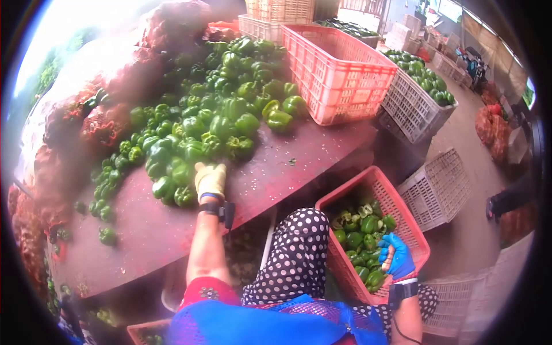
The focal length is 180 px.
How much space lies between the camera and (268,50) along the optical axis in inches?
28.03

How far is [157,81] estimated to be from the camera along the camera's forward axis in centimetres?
71.9

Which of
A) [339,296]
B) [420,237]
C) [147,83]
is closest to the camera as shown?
[420,237]

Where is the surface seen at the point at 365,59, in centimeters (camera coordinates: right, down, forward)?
(43.4, -48.7, 65.6)

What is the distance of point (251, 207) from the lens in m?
0.531

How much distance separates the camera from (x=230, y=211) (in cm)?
44.0

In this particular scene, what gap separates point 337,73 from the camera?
0.481 meters

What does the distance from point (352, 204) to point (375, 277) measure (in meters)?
0.361

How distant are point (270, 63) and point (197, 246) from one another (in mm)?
751

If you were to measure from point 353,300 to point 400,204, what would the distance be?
47.2 centimetres

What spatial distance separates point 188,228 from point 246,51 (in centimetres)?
76.4

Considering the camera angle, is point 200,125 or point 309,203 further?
point 309,203

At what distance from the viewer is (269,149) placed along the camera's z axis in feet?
2.125

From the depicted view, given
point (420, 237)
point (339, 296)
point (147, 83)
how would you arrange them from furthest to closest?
point (147, 83)
point (339, 296)
point (420, 237)

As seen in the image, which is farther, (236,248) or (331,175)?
(331,175)

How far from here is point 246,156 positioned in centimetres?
61.7

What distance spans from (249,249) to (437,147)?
5.703ft

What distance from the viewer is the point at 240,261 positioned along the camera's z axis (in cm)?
69.0

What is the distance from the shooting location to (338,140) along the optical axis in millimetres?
656

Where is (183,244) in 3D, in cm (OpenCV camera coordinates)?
(-28.8, 26.3, 46.2)

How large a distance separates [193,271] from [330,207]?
61.9 centimetres

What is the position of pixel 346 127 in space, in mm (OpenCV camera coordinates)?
(300, -142, 686)
